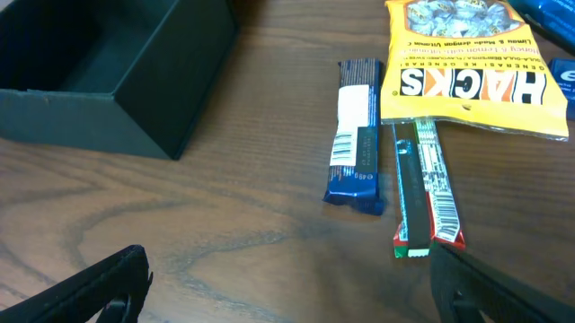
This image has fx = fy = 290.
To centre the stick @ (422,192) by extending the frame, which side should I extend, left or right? right
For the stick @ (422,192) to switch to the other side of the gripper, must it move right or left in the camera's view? left
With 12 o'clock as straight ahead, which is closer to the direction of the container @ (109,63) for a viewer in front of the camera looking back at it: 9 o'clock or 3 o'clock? 3 o'clock
